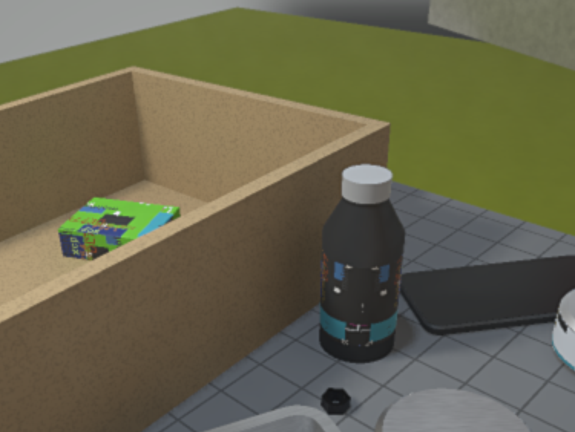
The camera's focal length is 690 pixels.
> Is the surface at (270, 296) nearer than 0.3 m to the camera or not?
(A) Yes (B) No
B
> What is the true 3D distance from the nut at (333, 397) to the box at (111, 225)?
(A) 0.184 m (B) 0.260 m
B
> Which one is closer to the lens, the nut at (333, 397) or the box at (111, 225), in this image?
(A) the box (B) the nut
B
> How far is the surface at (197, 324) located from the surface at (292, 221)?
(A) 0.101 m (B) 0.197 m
A
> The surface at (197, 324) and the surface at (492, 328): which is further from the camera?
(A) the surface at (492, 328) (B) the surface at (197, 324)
A
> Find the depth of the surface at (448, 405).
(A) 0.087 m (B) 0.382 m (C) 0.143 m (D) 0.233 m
B
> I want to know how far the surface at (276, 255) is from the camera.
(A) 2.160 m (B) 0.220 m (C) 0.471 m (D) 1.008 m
C
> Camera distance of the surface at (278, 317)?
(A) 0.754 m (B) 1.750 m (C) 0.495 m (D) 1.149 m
C
